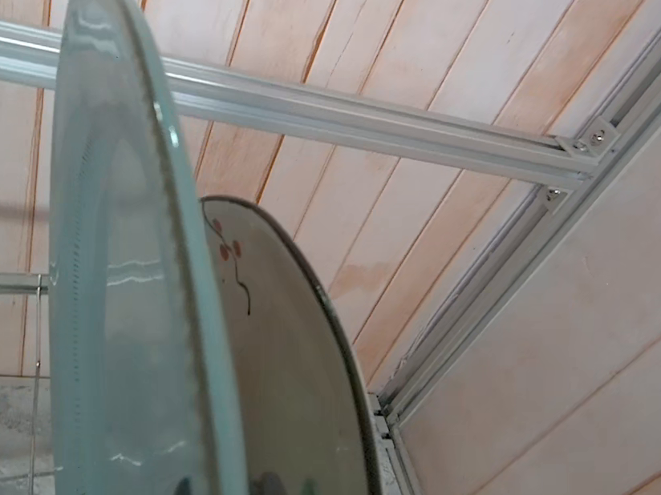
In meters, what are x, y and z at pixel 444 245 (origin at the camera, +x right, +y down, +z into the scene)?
(0.117, -0.004, 0.626)

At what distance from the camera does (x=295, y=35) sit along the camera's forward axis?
1.357ft

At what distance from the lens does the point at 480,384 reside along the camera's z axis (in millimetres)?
680

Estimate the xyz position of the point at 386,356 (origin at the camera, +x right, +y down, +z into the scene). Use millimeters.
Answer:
(64, 131, 741)

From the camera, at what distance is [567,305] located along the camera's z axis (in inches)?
23.31

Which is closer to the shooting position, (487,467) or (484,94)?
(484,94)

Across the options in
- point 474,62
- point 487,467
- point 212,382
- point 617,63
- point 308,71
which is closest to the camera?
point 212,382

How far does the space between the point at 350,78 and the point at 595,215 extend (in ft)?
0.903

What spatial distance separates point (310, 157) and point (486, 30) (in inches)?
6.84

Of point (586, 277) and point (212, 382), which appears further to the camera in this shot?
point (586, 277)

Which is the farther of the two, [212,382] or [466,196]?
[466,196]

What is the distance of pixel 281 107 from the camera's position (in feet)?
1.341

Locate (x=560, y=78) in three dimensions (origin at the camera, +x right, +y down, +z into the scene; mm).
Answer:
(195, -141, 511)

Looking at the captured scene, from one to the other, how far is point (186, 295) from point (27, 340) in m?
0.569

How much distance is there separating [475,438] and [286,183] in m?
0.373

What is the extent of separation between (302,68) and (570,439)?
1.377 ft

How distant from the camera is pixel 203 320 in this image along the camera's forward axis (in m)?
0.070

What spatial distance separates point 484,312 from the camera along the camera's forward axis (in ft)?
2.166

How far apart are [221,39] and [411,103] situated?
0.587ft

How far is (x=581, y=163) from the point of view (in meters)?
0.530

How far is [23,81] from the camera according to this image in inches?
13.02

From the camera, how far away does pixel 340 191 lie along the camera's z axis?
21.04 inches

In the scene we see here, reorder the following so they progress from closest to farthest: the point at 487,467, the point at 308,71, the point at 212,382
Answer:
the point at 212,382 → the point at 308,71 → the point at 487,467
